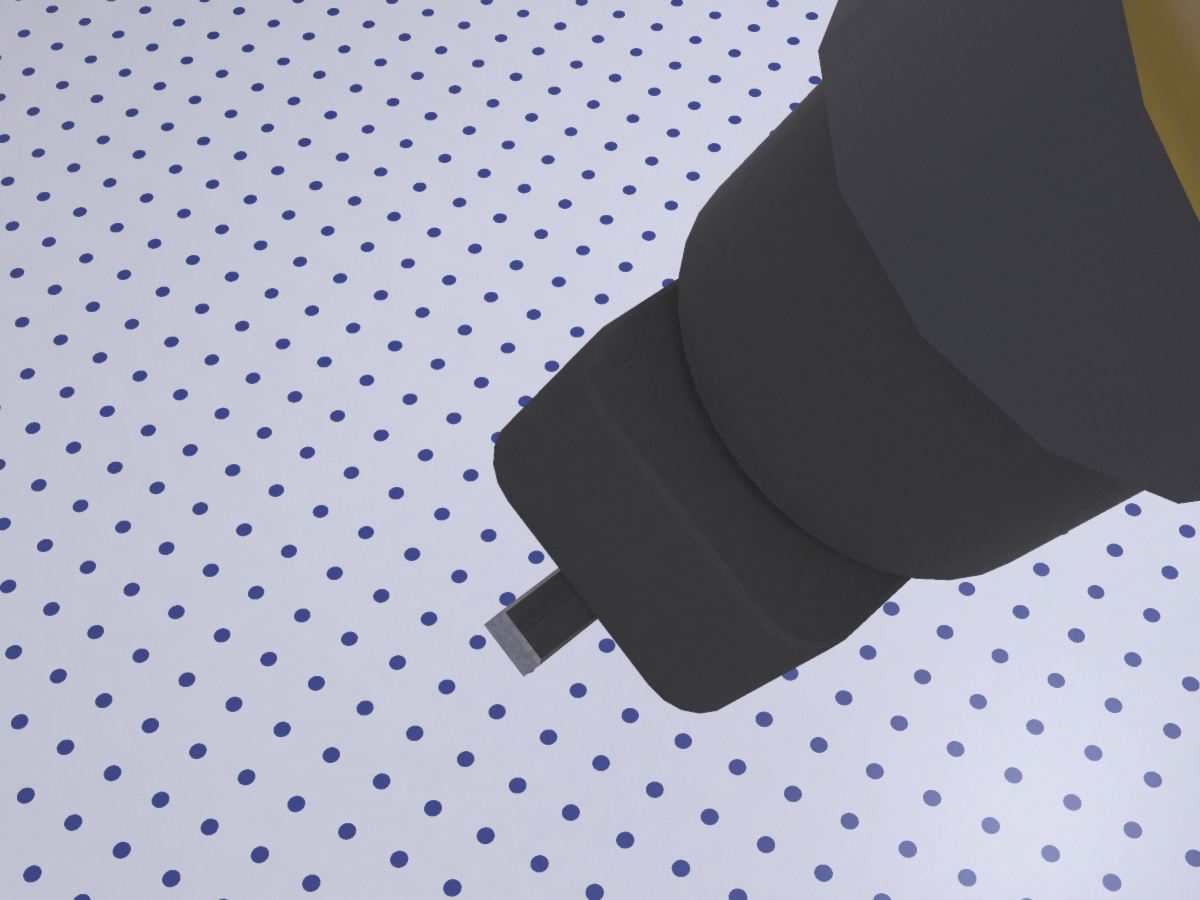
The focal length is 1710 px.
If you measured straight from the point at 1186,27 to the point at 535,88 with a ruler, what would you get?
[A] 2103 millimeters [B] 970 millimeters

A

From the camera, how far is the point at 685,581?
[A] 127 millimeters [B] 348 millimeters [C] 77 millimeters [D] 210 millimeters

D

Would you say the point at 535,88 or the point at 339,894 is farther from the camera?
[A] the point at 339,894 [B] the point at 535,88

B

Is the point at 1186,27 or is the point at 881,584 the farther one from the camera?
[A] the point at 1186,27 [B] the point at 881,584

B

Tell me: the point at 941,551 or the point at 195,85, which is nearer the camera?
[A] the point at 941,551 [B] the point at 195,85

A

Estimate the distance that separates the point at 195,85 and the point at 685,581.
[A] 1328 millimeters [B] 2115 millimeters

B

Checking: how far is the point at 881,584 from the point at 941,551 (mm)?

12 millimeters

